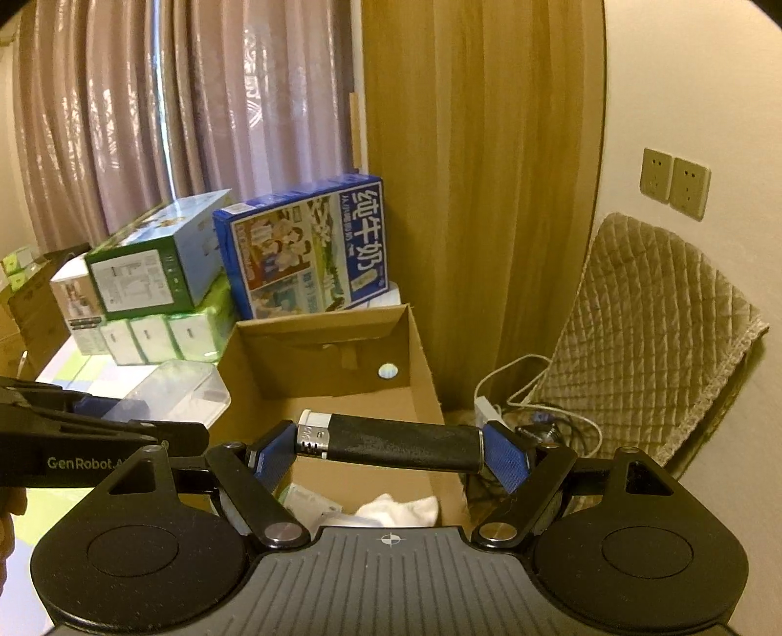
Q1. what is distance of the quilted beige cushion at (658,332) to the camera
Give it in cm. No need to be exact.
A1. ~48 cm.

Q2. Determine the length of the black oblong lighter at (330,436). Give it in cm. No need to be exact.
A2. ~7 cm.

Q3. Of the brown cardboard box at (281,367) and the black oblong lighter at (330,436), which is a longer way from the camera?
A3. The brown cardboard box.

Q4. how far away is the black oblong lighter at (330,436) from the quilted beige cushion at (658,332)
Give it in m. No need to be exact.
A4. ~0.58 m.

